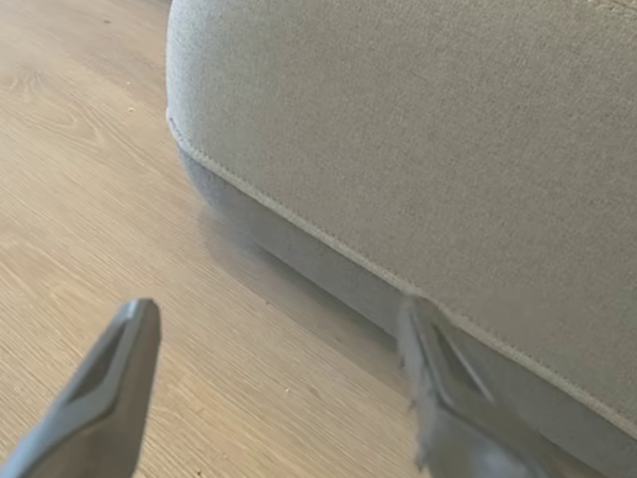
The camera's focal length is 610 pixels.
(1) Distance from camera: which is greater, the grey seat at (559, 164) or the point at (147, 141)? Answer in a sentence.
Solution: Depth comparison of the grey seat at (559, 164) and the point at (147, 141): the farther is the point at (147, 141).
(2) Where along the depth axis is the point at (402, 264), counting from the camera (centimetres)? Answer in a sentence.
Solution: The range from the camera to the point at (402, 264) is 44.7 centimetres.
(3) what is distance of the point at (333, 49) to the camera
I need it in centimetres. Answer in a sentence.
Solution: Measured from the camera, the point at (333, 49) is 40.3 centimetres away.
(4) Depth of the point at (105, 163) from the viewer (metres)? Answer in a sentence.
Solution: The point at (105, 163) lies at roughly 0.673 metres from the camera.
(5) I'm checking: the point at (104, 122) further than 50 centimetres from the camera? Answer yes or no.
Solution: yes
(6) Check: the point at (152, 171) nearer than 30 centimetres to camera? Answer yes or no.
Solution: no
